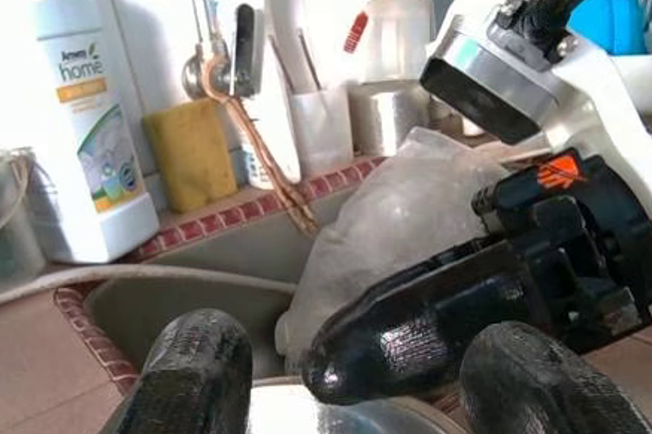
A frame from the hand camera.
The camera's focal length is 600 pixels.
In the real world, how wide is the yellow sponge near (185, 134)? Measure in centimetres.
6.7 cm
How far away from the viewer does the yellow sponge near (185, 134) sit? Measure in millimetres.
541 mm
